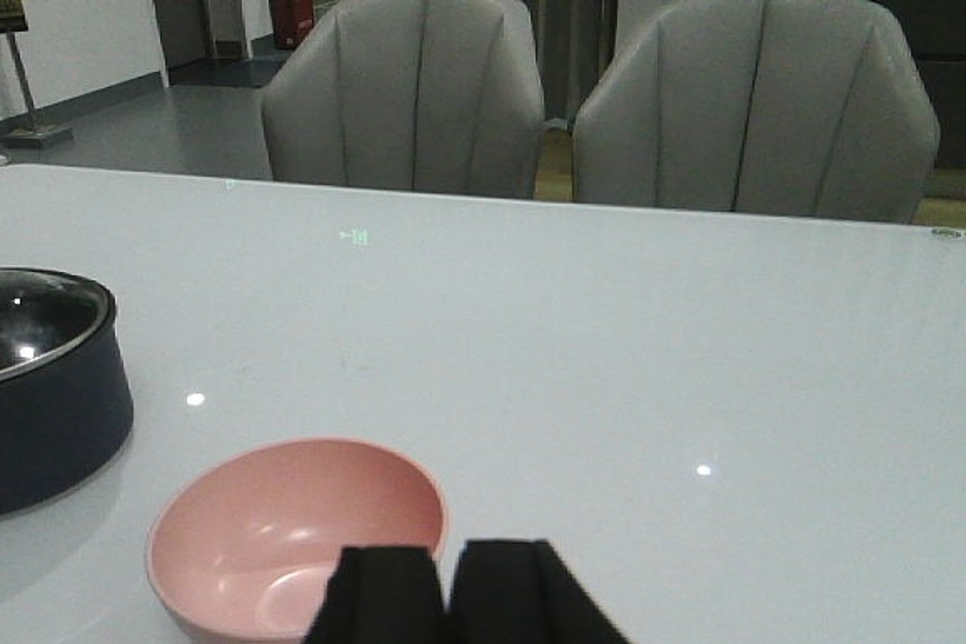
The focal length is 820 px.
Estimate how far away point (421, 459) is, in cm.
50.6
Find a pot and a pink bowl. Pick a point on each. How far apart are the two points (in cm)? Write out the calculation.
Pot: at (15, 399), depth ≈ 43.7 cm
Pink bowl: at (244, 546), depth ≈ 40.0 cm
Offset across the image ≈ 14.8 cm
Depth offset = 43.7 − 40.0 = 3.7 cm
Total distance = √(offset across the image² + depth offset²) = √(14.8² + 3.7²) = 15.3 cm
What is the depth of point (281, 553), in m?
0.413
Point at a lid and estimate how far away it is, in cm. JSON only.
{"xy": [22, 317], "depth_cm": 47.4}
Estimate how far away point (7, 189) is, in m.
1.014
